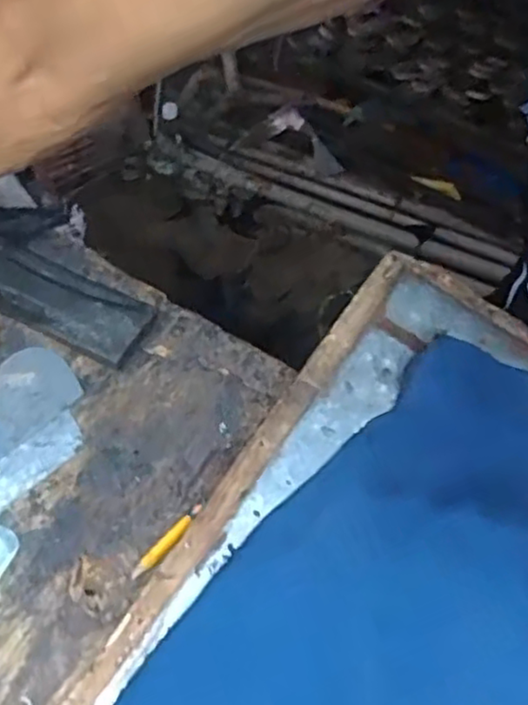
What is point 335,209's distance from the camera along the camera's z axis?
165.4cm

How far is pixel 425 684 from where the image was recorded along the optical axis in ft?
1.237

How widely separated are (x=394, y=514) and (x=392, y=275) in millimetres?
168

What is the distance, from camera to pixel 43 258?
0.519 meters

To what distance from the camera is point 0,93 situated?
33.4 cm

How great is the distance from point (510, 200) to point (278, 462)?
1348 mm

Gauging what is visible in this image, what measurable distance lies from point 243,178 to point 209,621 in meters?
1.399

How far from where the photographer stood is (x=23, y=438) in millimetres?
456

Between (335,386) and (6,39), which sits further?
(335,386)

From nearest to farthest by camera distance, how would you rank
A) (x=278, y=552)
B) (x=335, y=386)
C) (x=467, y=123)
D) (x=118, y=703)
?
(x=118, y=703)
(x=278, y=552)
(x=335, y=386)
(x=467, y=123)

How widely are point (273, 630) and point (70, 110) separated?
11.41 inches

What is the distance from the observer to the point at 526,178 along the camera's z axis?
156.3 centimetres

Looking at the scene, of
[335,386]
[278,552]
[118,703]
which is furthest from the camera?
[335,386]

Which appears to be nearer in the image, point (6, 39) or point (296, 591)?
point (6, 39)

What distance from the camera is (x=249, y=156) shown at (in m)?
1.661

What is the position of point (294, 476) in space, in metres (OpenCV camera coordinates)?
(0.018, 0.073, 0.422)

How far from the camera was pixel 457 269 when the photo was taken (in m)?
1.597

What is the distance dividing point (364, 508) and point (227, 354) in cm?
14.8

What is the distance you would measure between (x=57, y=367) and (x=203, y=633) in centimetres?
20.0

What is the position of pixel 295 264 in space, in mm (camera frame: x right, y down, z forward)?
(74, -210, 1643)

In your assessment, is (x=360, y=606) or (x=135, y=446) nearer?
(x=360, y=606)

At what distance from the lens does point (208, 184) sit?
1.689 m

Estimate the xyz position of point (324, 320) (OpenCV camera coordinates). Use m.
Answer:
(0.134, -0.072, 1.553)
